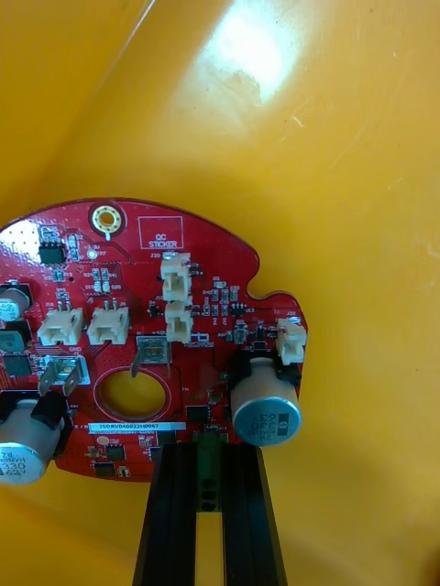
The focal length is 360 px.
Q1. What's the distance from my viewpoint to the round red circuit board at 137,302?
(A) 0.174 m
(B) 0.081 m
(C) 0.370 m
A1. (B)

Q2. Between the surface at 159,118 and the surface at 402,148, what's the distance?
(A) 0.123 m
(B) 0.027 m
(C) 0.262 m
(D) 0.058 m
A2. (D)

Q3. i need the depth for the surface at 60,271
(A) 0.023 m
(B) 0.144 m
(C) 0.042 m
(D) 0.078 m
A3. (D)

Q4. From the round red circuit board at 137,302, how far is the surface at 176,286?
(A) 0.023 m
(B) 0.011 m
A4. (B)

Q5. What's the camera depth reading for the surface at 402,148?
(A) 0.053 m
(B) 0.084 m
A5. (B)

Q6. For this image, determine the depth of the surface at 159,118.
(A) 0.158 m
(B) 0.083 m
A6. (B)

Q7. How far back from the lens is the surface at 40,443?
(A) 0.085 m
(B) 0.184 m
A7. (A)

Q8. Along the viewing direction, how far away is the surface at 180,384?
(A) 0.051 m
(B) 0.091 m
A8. (B)

